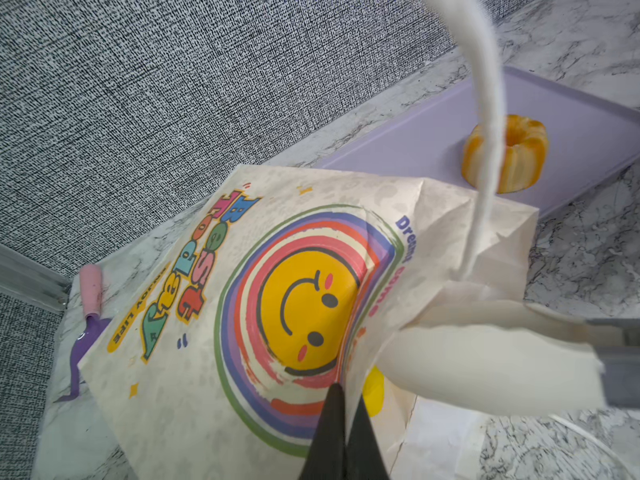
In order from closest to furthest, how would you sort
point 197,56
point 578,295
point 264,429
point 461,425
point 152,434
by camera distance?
point 264,429 → point 152,434 → point 461,425 → point 578,295 → point 197,56

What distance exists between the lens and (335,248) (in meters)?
0.13

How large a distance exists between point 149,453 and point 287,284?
0.340 feet

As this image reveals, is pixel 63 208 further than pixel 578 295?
Yes

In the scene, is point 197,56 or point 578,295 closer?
point 578,295

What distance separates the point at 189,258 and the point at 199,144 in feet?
1.19

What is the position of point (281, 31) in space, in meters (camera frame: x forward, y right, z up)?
(0.450, -0.060, 0.318)

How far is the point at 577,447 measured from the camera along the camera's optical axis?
6.64 inches

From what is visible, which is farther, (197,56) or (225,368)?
(197,56)

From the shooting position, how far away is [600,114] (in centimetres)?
32.4

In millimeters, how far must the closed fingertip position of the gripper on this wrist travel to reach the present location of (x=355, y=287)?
44

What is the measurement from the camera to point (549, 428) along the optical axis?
0.18 meters

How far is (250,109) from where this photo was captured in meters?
0.49

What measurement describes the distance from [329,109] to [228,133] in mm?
198

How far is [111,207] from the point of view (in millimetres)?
489

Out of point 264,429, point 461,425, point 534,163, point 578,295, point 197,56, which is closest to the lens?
point 264,429

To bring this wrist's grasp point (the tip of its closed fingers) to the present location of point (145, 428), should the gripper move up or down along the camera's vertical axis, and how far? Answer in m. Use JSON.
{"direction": "down", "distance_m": 0.038}

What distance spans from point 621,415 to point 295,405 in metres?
0.24

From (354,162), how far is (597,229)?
0.990 feet

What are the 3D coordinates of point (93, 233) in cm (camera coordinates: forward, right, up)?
(50.0, -39.2, 1.0)

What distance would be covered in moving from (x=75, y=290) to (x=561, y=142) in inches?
29.34

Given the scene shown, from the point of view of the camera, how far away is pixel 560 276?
0.766 ft

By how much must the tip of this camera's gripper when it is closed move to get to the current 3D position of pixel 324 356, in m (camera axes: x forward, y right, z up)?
(0.022, -0.004, 0.006)

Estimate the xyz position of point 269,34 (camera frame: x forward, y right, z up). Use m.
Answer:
(0.446, -0.079, 0.309)

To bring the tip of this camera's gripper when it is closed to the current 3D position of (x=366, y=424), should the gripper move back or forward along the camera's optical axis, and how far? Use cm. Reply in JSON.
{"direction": "back", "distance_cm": 2.1}

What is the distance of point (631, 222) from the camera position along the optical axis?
0.24 metres

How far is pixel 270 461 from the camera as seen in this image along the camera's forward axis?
0.11 metres
